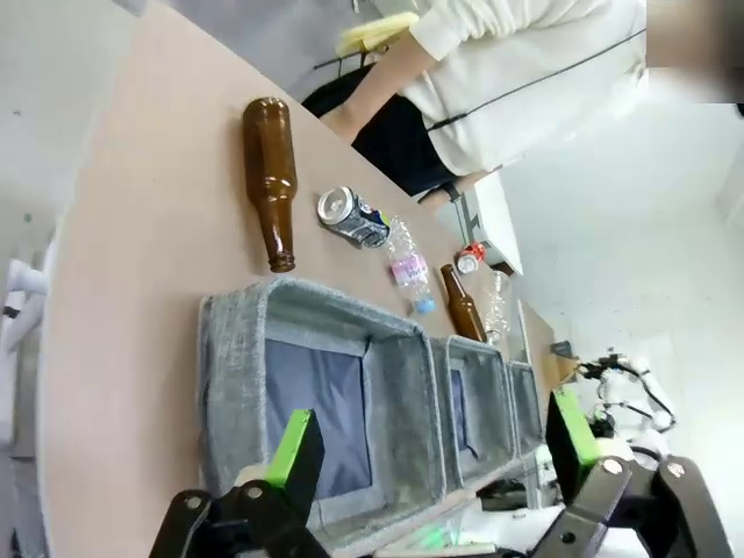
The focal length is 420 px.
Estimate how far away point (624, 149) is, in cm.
286.9
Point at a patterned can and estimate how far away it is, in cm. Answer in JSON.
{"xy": [344, 212], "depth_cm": 50.7}
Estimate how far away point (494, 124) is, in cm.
74.6
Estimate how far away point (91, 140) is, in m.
0.263
